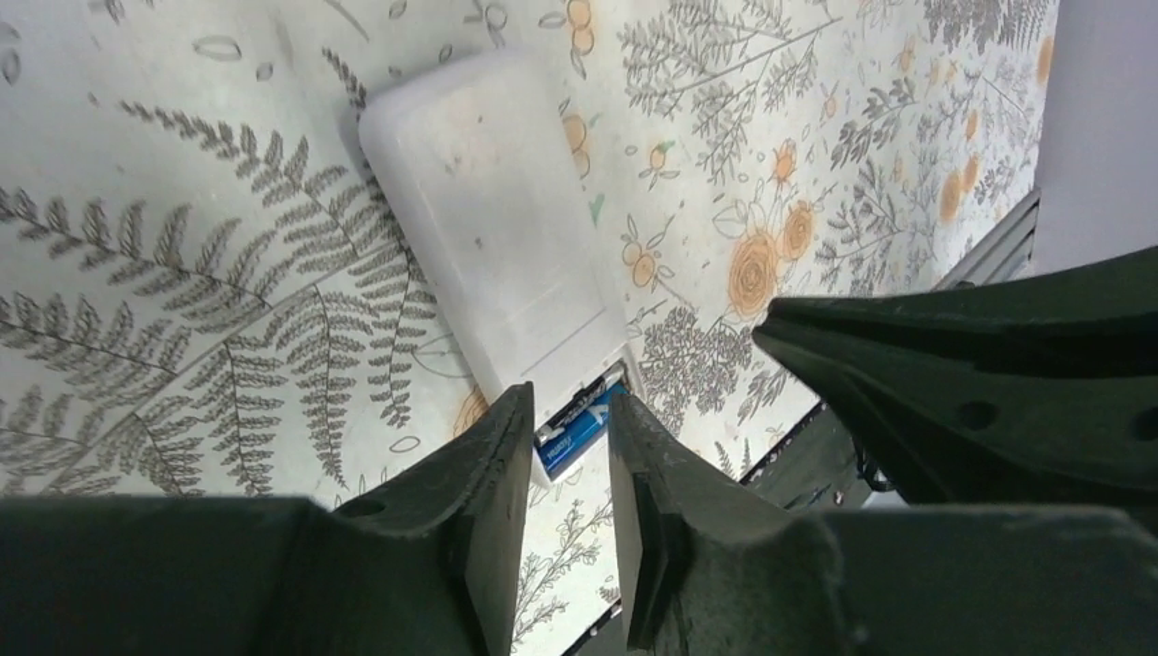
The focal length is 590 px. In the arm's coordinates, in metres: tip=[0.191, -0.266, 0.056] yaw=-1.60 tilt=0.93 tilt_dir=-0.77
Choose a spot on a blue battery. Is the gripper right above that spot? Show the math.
Blue battery: at (560, 450)
Going straight down, the gripper lands at: (504, 379)
Gap right in the image ≈ 0.026 m
Gap up in the image ≈ -0.032 m
Image right, in the arm's axes = (cos(yaw), sin(yaw)) = (cos(-1.60), sin(-1.60)) = (-0.029, -1.000)
Image up, in the arm's axes = (-sin(yaw), cos(yaw)) = (1.000, -0.029)
Move = gap right × image right + gap up × image up = 0.026 × (-0.029, -1.000) + (-0.032) × (1.000, -0.029) = (-0.033, -0.025) m
New position = tip + move = (0.191, -0.266) + (-0.033, -0.025) = (0.158, -0.291) m
Distance to move = √((-0.033)² + (-0.025)²) = 0.041 m
Lined up (within 0.02 m)? 0.041 ≥ 0.02, so no
